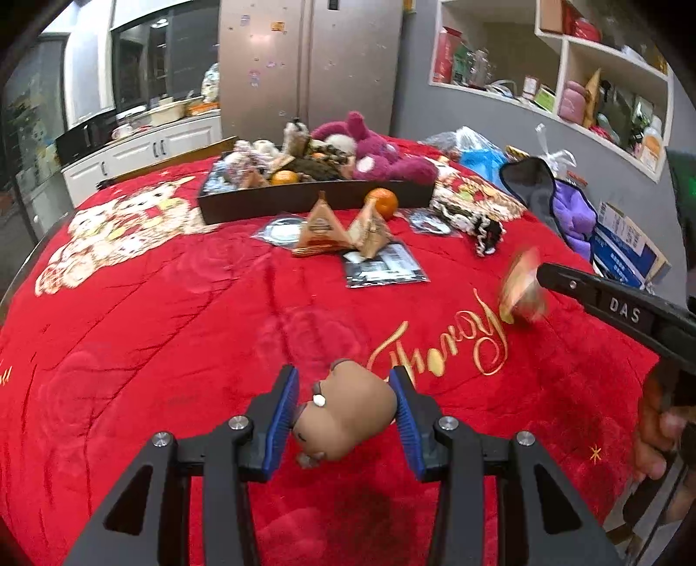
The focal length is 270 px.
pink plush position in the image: (374, 153)
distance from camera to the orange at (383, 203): 29.6 centimeters
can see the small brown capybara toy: True
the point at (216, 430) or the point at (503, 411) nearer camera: The point at (216, 430)
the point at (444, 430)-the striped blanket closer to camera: Not visible
